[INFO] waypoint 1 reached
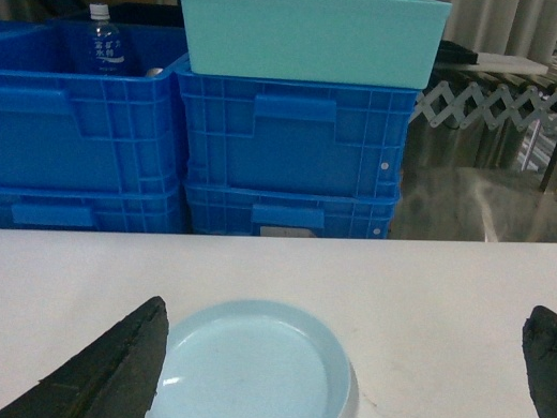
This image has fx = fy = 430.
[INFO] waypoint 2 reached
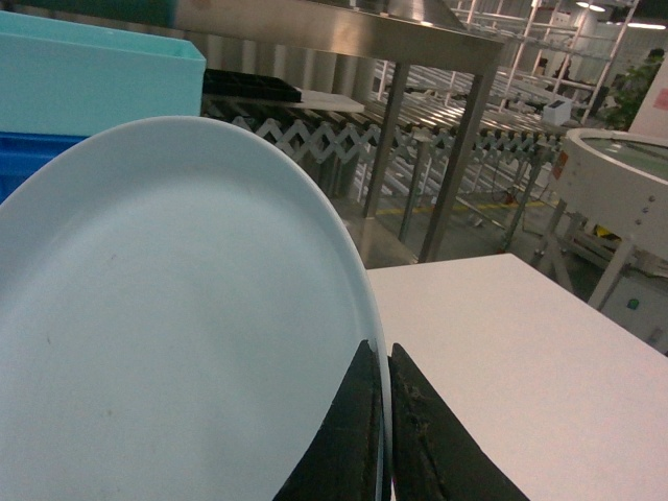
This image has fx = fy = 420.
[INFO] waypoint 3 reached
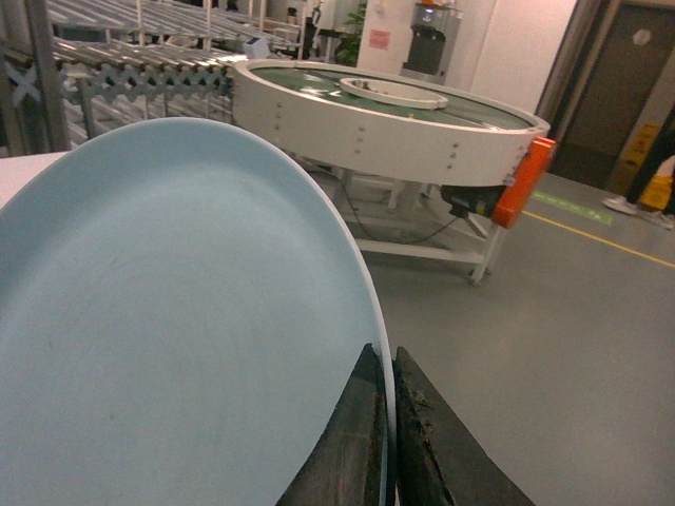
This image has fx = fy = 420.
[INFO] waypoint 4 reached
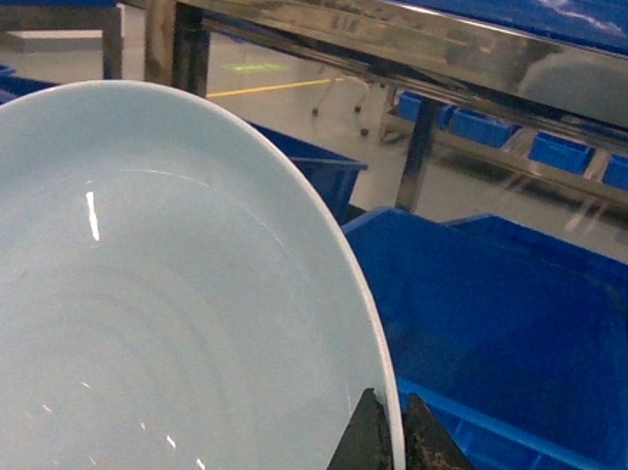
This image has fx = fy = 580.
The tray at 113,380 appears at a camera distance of 13.4cm.
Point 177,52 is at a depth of 57.2cm.
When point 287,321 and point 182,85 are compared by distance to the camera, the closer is point 287,321.
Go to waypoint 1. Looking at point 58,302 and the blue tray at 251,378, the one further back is point 58,302.
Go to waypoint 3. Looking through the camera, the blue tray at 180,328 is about 13.7cm away.
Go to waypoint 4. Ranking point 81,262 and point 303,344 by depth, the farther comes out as point 81,262.
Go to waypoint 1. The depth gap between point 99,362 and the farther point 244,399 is 29.2cm.
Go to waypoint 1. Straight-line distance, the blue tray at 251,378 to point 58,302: 23.7cm.
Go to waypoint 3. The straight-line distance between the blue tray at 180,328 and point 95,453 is 4.5cm.
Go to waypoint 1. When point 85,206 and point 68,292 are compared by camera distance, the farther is point 85,206.
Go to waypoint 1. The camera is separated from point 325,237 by 64.4cm.
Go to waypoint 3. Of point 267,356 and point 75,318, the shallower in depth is point 267,356.
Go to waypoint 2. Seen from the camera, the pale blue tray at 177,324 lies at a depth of 13.6cm.
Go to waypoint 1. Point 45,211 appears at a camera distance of 59.1cm.
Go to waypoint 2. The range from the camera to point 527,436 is 46.5cm.
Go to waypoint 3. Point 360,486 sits 6.4cm from the camera.
